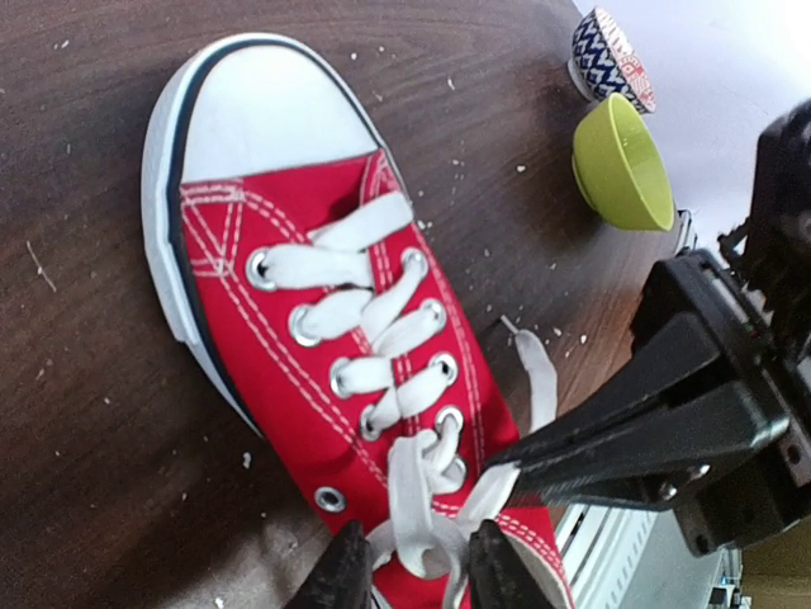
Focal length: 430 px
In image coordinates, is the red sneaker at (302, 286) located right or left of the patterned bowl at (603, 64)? Left.
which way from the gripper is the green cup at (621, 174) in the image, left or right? Right.
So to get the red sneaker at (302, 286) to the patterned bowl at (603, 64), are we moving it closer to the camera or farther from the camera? Farther.
